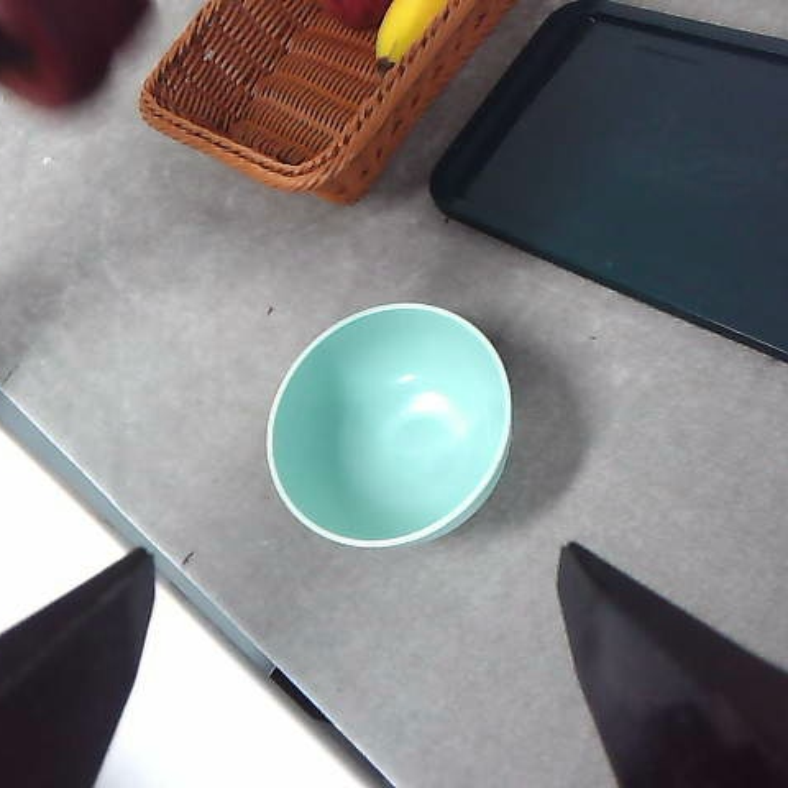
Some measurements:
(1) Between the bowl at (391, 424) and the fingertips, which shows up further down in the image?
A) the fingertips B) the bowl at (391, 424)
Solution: A
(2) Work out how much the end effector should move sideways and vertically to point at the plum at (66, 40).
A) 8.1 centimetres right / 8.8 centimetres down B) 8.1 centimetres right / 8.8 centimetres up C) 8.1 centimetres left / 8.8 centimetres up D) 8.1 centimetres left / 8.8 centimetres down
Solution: C
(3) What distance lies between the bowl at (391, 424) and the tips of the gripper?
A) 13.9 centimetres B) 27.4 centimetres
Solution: B
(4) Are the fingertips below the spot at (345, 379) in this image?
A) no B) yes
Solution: B
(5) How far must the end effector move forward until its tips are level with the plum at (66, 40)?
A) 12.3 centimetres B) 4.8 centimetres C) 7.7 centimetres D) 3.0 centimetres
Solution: A
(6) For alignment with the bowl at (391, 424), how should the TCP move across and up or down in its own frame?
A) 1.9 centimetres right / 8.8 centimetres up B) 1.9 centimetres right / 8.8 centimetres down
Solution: B
